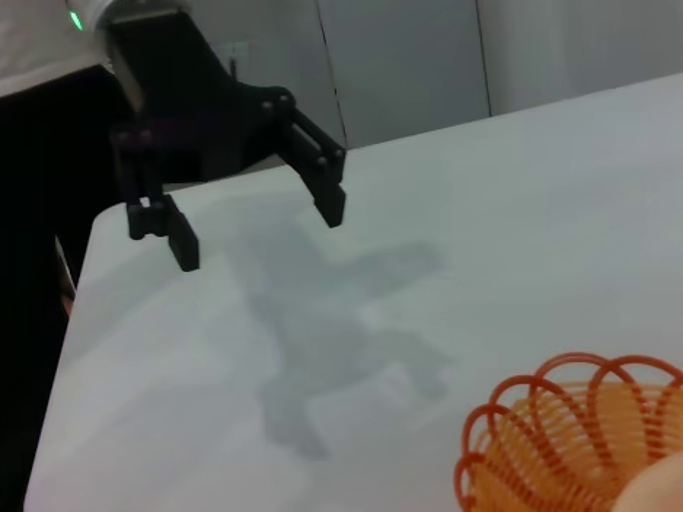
Prompt: Distance of the spot at (405, 242) from camera < 30 centimetres? Answer yes or no.
Response: No.

Prompt: Distance of the spot at (449, 16) from camera < 80 centimetres? Answer yes or no.
Response: No.

Prompt: Distance of the spot at (465, 320) from camera < 90 centimetres? Answer yes or no.
Response: Yes.

